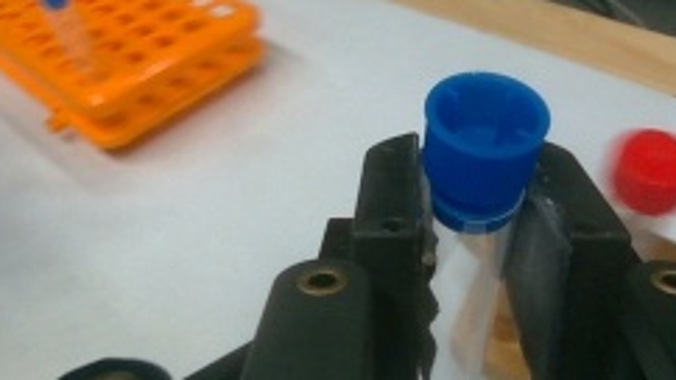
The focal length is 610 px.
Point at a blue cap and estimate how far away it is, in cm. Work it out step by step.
Location: (484, 110)
Edge pixels: (486, 74), (486, 230)
Size in pixels = 230 − 74 = 156 px
Real size ≈ 2.2 cm
Distance from the camera = focal length × real size / size in pixels = 610 × 2.2 / 156 = 8.6 cm
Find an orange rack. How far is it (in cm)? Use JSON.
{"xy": [169, 26], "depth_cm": 36.9}
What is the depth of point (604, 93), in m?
0.376
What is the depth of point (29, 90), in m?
0.396
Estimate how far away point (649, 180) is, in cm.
14.2
